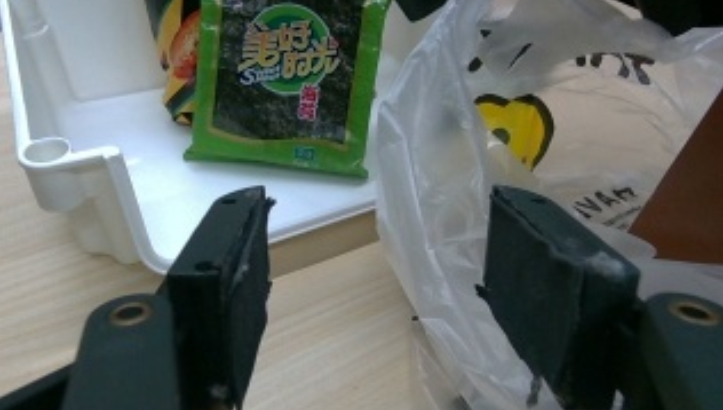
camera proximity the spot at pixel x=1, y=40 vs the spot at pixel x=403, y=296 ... spot at pixel x=403, y=296
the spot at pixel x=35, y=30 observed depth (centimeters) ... 29.5
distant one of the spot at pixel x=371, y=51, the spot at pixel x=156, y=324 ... spot at pixel x=371, y=51
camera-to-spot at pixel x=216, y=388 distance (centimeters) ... 7.7
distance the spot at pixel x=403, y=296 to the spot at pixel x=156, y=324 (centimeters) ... 19.9
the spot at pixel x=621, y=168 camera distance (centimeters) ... 34.0
